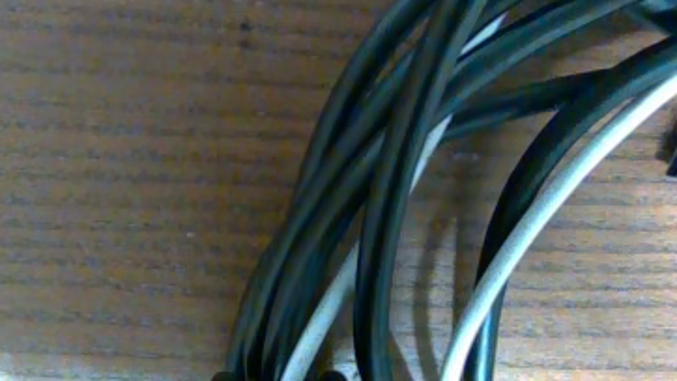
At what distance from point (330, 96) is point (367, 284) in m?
0.028

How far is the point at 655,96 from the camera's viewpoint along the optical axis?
0.305 feet

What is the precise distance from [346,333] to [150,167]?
0.135ft

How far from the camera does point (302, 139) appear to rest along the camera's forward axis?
0.092 meters

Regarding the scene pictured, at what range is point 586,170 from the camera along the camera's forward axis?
0.094 meters

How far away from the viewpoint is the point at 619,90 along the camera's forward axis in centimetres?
9.3

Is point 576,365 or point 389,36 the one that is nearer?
point 389,36

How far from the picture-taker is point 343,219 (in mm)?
89

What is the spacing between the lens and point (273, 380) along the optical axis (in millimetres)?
93

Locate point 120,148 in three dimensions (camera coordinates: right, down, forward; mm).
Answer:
(-32, -6, 88)

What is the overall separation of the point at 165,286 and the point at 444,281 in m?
0.045

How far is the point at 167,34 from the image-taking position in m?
0.085

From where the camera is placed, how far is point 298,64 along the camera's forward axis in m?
0.089

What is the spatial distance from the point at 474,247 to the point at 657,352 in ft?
0.133

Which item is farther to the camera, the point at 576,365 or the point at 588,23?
the point at 576,365

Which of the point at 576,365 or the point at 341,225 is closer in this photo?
the point at 341,225

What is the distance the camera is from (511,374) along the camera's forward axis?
0.108 m

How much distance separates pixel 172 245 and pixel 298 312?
0.022 m

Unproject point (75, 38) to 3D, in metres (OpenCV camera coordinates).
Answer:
(-0.037, -0.022, 0.083)

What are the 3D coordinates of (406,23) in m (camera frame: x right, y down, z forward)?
(0.009, -0.023, 0.085)

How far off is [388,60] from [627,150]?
43 mm
